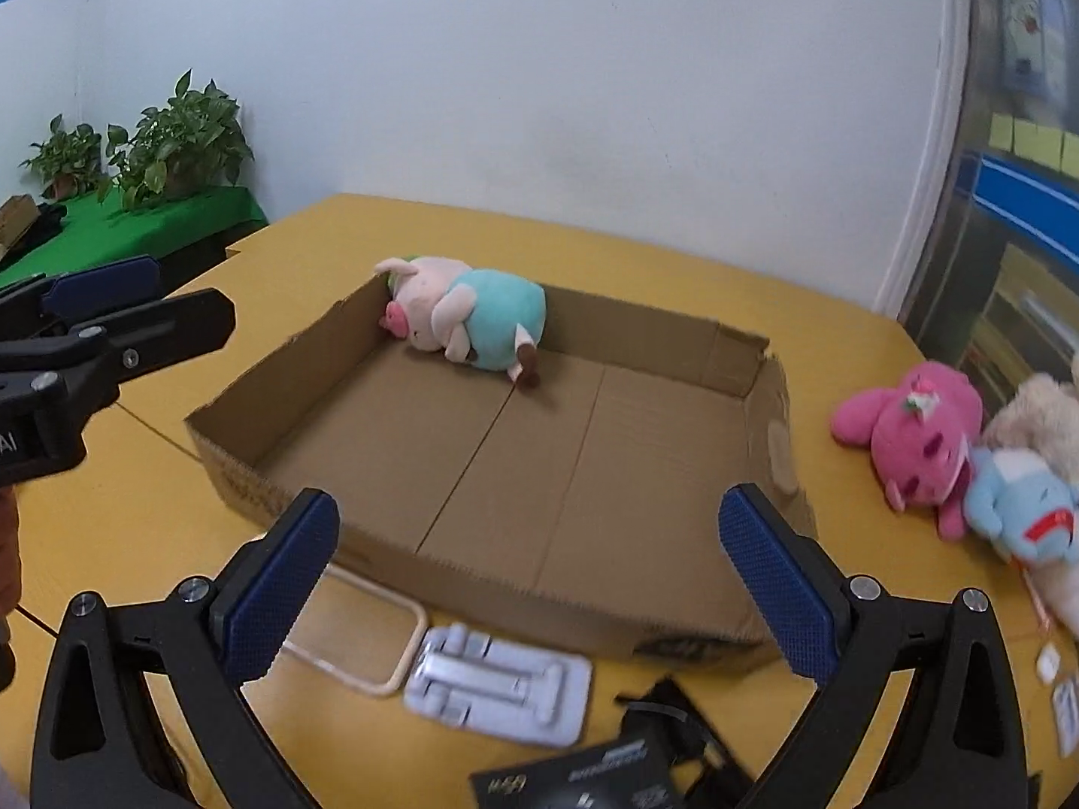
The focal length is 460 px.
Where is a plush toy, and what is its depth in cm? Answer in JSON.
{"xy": [489, 318], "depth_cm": 43.9}
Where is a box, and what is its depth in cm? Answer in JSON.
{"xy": [556, 512], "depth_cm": 35.0}
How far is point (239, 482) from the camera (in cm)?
26.2
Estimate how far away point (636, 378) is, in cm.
50.7
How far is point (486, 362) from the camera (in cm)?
46.9
